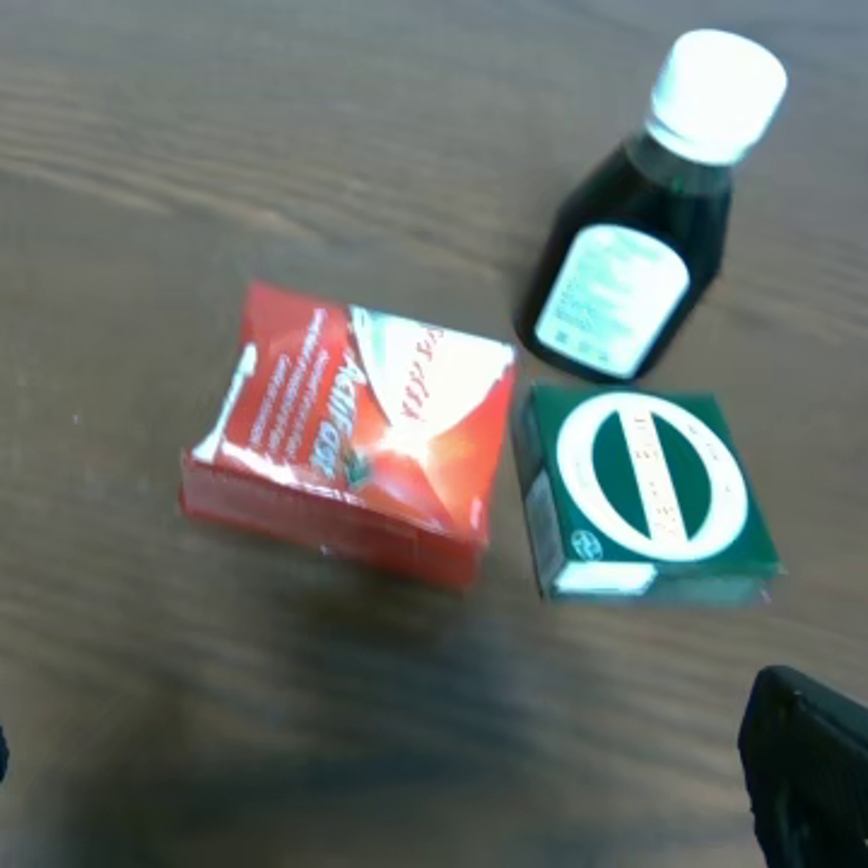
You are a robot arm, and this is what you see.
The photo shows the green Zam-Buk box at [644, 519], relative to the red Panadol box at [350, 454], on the right.
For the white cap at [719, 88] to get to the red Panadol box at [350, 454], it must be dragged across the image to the left.
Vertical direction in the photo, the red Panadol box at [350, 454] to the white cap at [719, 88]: up.
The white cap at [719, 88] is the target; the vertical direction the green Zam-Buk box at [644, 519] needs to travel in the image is up.
